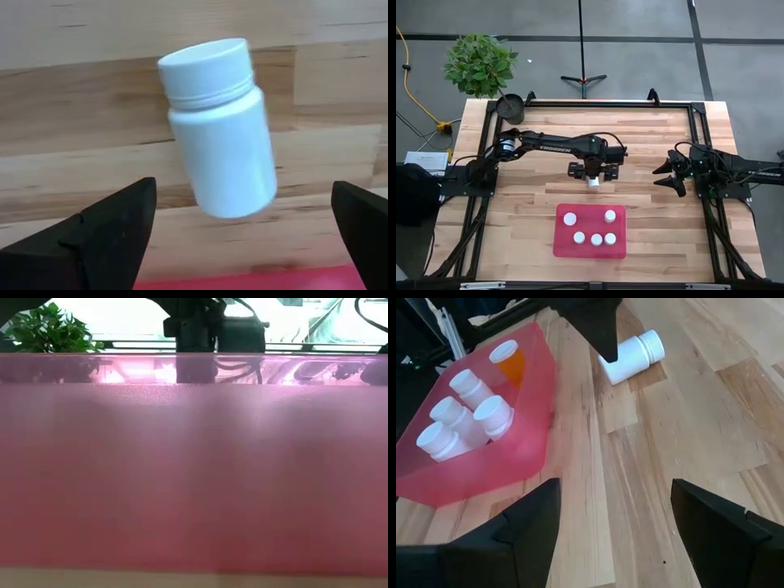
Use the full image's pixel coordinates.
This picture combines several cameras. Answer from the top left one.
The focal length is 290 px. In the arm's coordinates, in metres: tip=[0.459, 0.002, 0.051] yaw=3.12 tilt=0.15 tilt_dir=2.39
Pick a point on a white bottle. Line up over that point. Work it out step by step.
White bottle: pixel (218, 126)
Going straight down, the gripper lands at: (244, 182)
Error right in the image ≈ -0.011 m
Error up in the image ≈ 0.025 m
Image right, in the arm's axes = (cos(yaw), sin(yaw)) = (cos(3.12), sin(3.12)) = (-1.000, 0.022)
Image up, in the arm's axes = (-sin(yaw), cos(yaw)) = (-0.022, -1.000)
Move = error right × image right + error up × image up = -0.011 × (-1.000, 0.022) + 0.025 × (-0.022, -1.000) = (0.010, -0.025) m
New position = tip + move = (0.459, 0.002) + (0.010, -0.025) = (0.469, -0.023) m
Distance to move = √(0.010² + (-0.025)²) = 0.027 m
Lined up before moving (within 0.02 m)? 0.027 ≥ 0.02, so no
